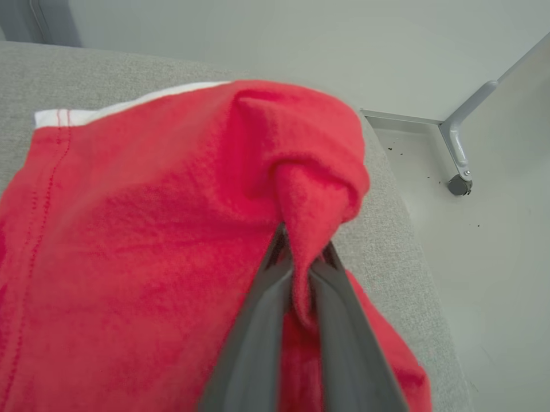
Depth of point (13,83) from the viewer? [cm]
20.6
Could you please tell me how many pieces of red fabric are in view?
There is one piece of red fabric in view.
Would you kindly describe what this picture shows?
A dark gripper is holding a piece of red cloth with a white edge over a speckled grey surface, with a metal leg on a caster standing on the pale floor beyond.
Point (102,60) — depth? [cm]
24.6
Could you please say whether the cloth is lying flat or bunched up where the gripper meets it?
The cloth is bunched up and raised into a fold where the gripper meets it.
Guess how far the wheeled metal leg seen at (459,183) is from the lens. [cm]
74.6
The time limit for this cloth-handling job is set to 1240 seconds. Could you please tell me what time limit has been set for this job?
The time limit is set to 1240 seconds.
